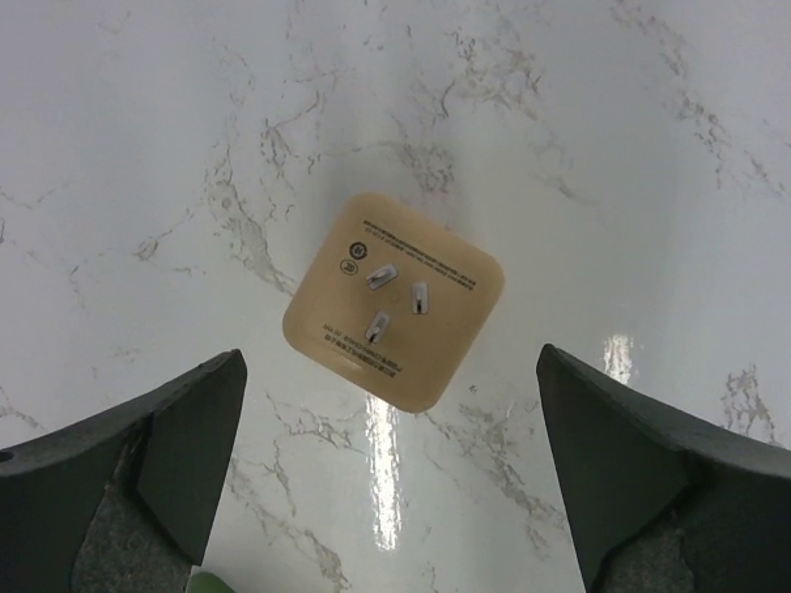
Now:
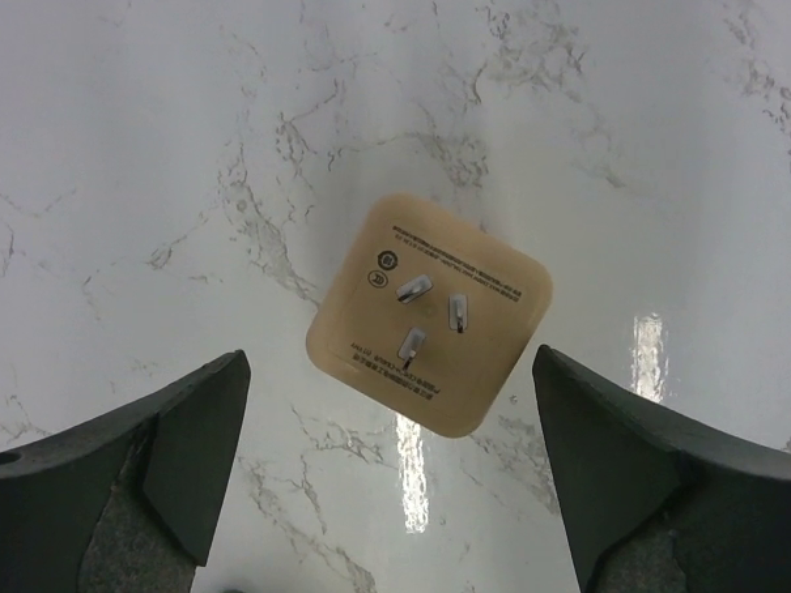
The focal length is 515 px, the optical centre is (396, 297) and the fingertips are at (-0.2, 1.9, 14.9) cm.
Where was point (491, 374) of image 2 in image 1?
[449, 354]
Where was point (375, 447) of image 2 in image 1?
[345, 433]
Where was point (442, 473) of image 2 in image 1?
[406, 457]
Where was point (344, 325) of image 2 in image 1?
[317, 309]
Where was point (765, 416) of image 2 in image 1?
[700, 405]
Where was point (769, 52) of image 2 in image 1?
[699, 83]
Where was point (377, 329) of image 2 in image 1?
[347, 312]
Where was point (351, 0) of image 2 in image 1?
[333, 20]
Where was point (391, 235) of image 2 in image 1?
[362, 228]
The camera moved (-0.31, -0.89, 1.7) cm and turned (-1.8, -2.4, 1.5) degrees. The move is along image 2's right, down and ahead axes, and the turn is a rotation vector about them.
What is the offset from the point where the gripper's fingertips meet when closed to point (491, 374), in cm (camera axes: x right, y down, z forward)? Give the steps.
In image 1: (449, 354)
Lens distortion: small
Without the rotation = (449, 354) rotated by (1.8, 2.4, -1.5) degrees = (472, 336)
Disparity in y = 336 - 374 = -38 px
Pixels from centre = 336 - 297 = 39 px
Depth = (focal length × move down - pixels from centre × move ahead) / disparity = (515 × (-0.89) - 39 × 1.7) / (-38) = (-458.35 - 66.3) / (-38) = -524.65 / (-38) = 13.8 cm
Right of the camera = (x - centre x) × depth / focal length = (491 - 396) × 13.8 / 515 = 2.5 cm
Down from the camera = (y - centre y) × depth / focal length = (374 - 297) × 13.8 / 515 = 2.1 cm
Offset = (right, down, depth) - fingertips = (2.5, 2.1, 13.8) - (-0.2, 1.9, 14.9) = (2.7, 0.2, -1.1) cm
Between the fingers? maybe
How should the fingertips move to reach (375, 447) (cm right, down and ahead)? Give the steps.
In image 1: (345, 433)
Lens distortion: small
Without the rotation = (345, 433) rotated by (1.8, 2.4, -1.5) degrees = (370, 416)
Disparity in y = 416 - 447 = -31 px
Pixels from centre = 416 - 297 = 119 px
Depth = (focal length × move down - pixels from centre × move ahead) / disparity = (515 × (-0.89) - 119 × 1.7) / (-31) = (-458.35 - 202.3) / (-31) = -660.65 / (-31) = 21.3 cm
Right of the camera = (x - centre x) × depth / focal length = (375 - 396) × 21.3 / 515 = -0.9 cm
Down from the camera = (y - centre y) × depth / focal length = (447 - 297) × 21.3 / 515 = 6.2 cm
Offset = (right, down, depth) - fingertips = (-0.9, 6.2, 21.3) - (-0.2, 1.9, 14.9) = (-0.7, 4.3, 6.4) cm
Between the fingers? no
